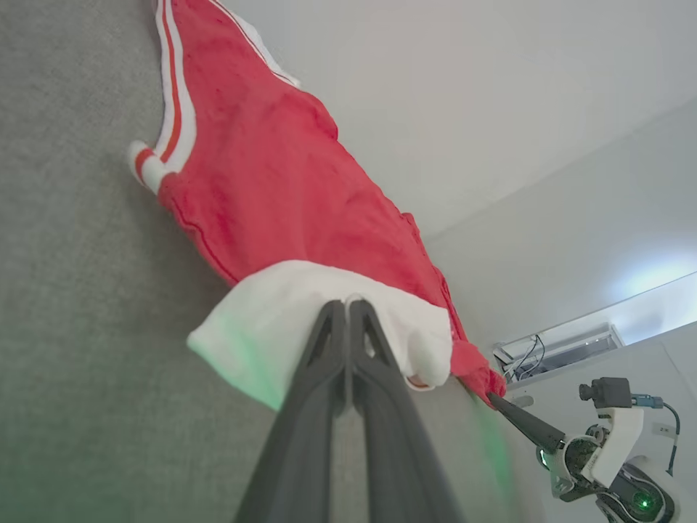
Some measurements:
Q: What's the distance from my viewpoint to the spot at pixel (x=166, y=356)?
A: approx. 13.4 cm
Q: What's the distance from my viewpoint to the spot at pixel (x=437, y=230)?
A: approx. 79.9 cm
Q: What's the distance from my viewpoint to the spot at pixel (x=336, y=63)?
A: approx. 48.5 cm
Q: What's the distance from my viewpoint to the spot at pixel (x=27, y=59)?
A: approx. 14.0 cm
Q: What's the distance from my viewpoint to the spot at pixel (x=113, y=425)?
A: approx. 11.3 cm
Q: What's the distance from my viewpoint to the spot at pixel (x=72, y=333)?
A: approx. 11.3 cm
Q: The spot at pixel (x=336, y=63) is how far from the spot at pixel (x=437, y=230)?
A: approx. 43.4 cm
